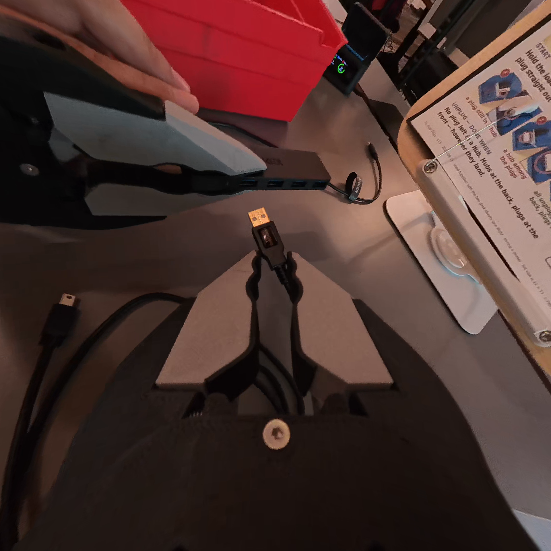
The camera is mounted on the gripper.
depth from camera for point (54, 468)
[cm] No need to be exact. Just the number.

12

Looking at this photo, what's the depth of point (412, 392) (cm)? No need to be exact. Just the number.

6

Which is the more distant of point (498, 189) and point (6, 320)?

point (498, 189)

Could you check if point (267, 220) is closer to the camera than 10 cm?

No

Say which is more distant from the camera: point (350, 56) or point (245, 343).

point (350, 56)

what's the real distance point (498, 189) to point (245, 343)
[cm] No need to be exact. Just the number.

29

Between point (350, 56) and point (412, 392), what's the distance (cm)? No need to be exact. Just the number.

52

